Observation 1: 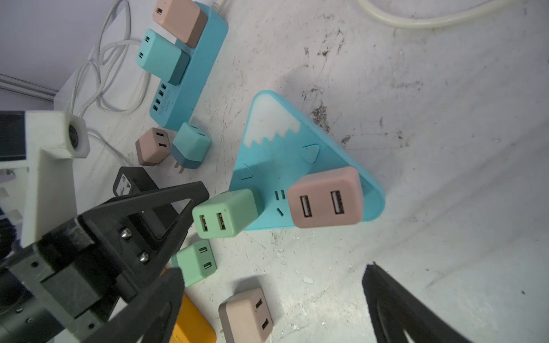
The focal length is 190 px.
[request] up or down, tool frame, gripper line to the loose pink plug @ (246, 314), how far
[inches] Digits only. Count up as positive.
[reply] -4.7
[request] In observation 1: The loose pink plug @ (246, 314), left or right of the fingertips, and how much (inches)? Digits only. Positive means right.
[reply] -0.9
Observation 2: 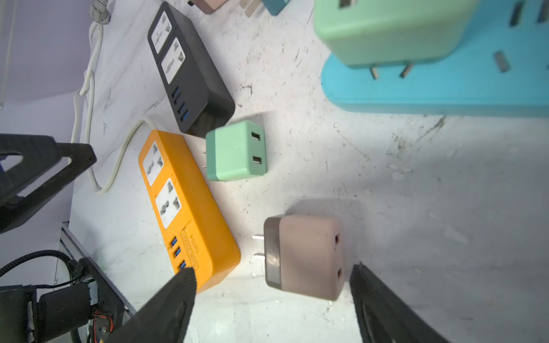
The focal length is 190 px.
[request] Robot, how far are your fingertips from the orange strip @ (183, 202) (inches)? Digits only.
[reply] 4.3
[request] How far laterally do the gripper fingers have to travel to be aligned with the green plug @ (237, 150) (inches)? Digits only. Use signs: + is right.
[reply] -1.0
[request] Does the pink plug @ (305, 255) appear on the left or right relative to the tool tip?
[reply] right
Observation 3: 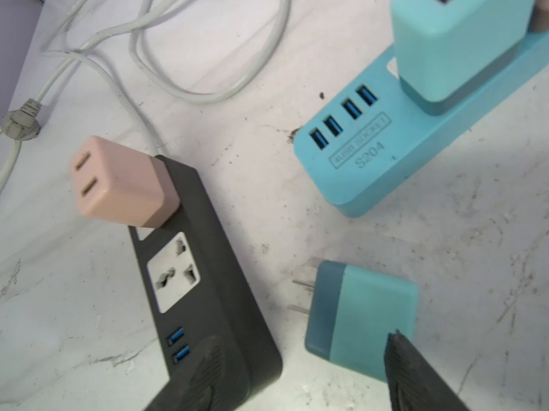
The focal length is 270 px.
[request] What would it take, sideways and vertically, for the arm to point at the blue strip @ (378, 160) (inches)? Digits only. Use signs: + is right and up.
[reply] (1.5, 1.8)
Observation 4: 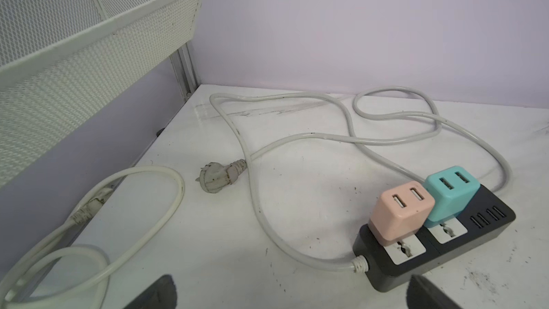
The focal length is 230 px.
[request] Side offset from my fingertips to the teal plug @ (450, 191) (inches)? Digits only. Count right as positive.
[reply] 5.2
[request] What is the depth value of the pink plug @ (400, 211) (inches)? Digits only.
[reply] 7.0
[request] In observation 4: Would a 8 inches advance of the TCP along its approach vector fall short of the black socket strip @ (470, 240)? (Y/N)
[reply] N
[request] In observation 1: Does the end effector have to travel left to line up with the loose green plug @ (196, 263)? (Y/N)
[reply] Y
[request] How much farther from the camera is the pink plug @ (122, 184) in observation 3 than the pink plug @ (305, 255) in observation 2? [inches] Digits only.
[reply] 1.2
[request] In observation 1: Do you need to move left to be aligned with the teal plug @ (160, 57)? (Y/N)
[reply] Y
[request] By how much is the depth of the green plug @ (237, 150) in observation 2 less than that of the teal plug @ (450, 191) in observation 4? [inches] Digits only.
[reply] 1.8
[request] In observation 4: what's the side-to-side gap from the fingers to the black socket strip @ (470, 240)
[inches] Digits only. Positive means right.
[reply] 6.4
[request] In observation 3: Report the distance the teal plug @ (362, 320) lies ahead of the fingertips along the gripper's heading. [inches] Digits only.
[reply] 0.8
